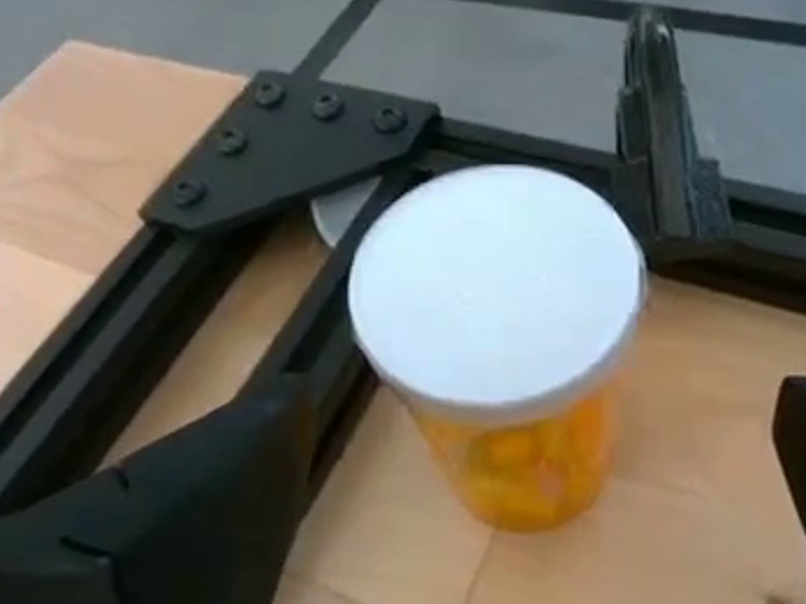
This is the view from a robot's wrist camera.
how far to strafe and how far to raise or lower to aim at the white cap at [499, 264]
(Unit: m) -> 0.006 to the left, 0.019 up
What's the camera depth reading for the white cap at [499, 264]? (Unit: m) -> 0.119
